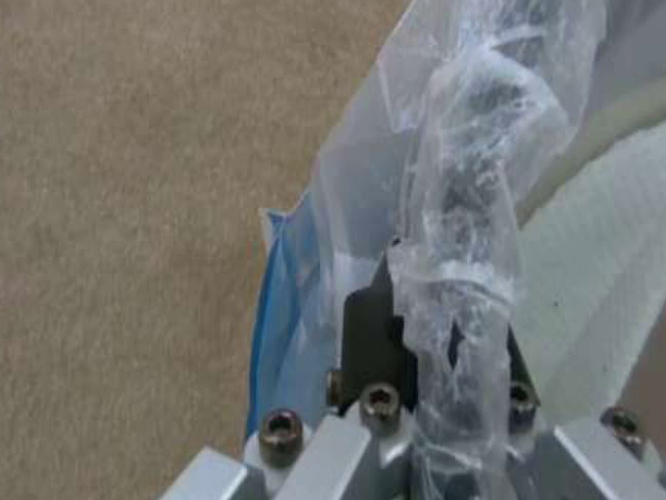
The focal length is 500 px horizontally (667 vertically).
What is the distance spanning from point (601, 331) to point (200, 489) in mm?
128

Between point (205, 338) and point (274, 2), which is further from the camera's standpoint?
point (274, 2)

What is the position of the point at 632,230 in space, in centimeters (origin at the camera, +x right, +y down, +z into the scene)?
(9.2, -0.5, 14.6)

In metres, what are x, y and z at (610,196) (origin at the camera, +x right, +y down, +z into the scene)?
(0.084, -0.012, 0.144)

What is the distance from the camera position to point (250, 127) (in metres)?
0.504

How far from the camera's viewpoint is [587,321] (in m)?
0.150

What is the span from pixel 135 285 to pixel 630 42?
0.377 m

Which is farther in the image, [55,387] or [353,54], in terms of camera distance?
[353,54]

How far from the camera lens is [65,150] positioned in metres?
0.439

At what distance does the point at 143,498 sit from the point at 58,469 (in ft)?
0.193

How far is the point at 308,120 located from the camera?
53.0 centimetres

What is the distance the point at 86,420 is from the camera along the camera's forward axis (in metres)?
0.370

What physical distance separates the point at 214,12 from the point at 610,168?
0.479 meters

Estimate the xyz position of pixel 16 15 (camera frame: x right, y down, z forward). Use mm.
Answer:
(-282, -157, 470)

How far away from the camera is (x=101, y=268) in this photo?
0.412 meters

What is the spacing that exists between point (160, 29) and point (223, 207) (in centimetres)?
16.0

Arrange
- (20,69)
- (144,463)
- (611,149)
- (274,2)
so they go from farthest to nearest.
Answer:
(274,2), (20,69), (144,463), (611,149)

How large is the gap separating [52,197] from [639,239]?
1.393 feet

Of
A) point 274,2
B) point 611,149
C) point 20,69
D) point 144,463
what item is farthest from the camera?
point 274,2

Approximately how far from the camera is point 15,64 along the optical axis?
45.3 cm

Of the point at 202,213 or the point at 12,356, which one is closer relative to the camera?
the point at 12,356

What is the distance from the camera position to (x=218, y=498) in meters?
0.076

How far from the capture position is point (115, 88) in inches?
18.69
